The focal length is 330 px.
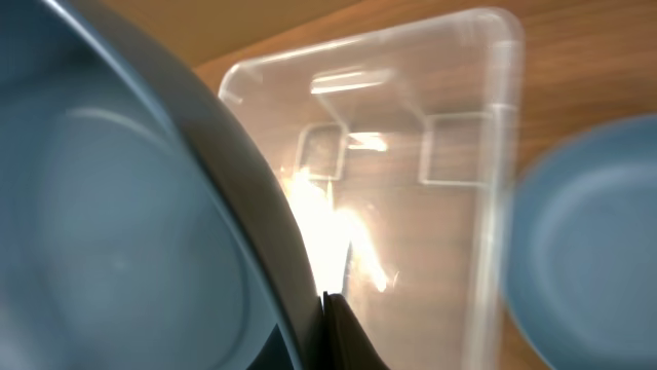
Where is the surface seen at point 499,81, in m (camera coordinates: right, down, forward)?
(0.109, -0.064, 0.206)

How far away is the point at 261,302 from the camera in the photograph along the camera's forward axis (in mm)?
119

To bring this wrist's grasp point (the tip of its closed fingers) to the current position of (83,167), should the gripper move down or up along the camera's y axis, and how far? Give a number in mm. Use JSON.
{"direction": "up", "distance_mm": 41}

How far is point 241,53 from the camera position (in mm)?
583

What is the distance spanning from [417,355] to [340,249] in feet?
0.430

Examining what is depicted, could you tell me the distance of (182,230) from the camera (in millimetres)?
119

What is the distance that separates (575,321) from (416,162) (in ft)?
0.631

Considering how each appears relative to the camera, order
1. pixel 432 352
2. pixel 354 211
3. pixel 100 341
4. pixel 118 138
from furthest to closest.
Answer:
1. pixel 354 211
2. pixel 432 352
3. pixel 100 341
4. pixel 118 138

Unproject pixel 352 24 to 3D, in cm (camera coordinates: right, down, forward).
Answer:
(3.8, -22.3, 46.5)

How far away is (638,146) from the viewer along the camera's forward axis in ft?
0.867

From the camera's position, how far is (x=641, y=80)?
278 millimetres

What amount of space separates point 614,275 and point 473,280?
10.2 cm

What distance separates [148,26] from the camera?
55.3 centimetres

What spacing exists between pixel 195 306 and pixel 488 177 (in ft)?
0.937

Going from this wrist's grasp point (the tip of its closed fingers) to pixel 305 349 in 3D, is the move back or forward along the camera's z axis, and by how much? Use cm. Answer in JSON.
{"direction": "back", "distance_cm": 3.1}

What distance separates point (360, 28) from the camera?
455 mm

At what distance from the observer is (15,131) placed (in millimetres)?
122

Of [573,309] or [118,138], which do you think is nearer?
[118,138]

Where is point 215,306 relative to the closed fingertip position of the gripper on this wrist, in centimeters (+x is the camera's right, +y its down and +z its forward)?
(-4.2, 1.2, 3.1)

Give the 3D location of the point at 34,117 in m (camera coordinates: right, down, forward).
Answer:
(-0.105, -0.024, 0.119)

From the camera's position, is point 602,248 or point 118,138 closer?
point 118,138

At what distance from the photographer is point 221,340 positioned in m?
0.130

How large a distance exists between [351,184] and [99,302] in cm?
29.2

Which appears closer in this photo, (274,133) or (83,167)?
(83,167)

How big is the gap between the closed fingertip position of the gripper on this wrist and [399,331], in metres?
0.268

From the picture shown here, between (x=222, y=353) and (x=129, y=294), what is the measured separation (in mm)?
44

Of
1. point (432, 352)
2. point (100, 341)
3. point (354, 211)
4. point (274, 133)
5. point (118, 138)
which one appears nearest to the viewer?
point (118, 138)
